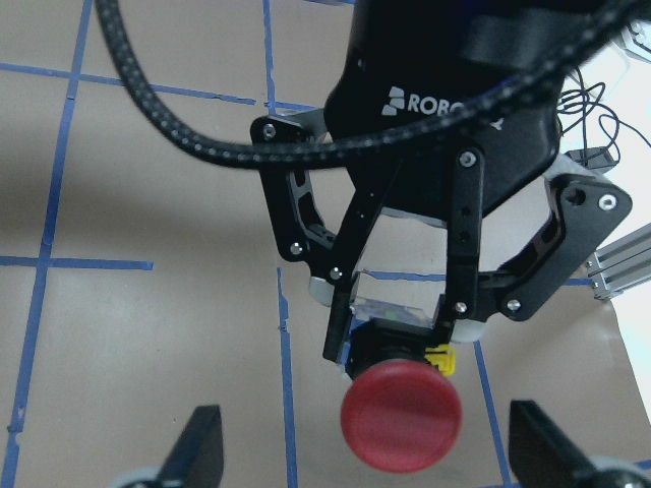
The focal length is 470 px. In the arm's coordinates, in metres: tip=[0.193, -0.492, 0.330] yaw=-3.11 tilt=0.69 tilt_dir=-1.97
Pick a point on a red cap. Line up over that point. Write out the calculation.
Red cap: at (400, 412)
Where the gripper would land: (362, 414)
Error right in the picture ≈ 0.008 m
Error up in the picture ≈ 0.000 m
Picture right, in the arm's axes = (cos(yaw), sin(yaw)) = (cos(-3.11), sin(-3.11)) = (-1.000, -0.032)
Picture up, in the arm's axes = (-sin(yaw), cos(yaw)) = (0.032, -1.000)
Move = error right · picture right + error up · picture up = 0.008 · (-1.000, -0.032) + 0.000 · (0.032, -1.000) = (-0.008, 0.000) m
Target = tip + move = (0.193, -0.492) + (-0.008, 0.000) = (0.185, -0.492) m
Distance to move = √((-0.008)² + 0.000²) = 0.008 m
Lined up before the move (within 0.02 m)? 0.008 < 0.02, so yes
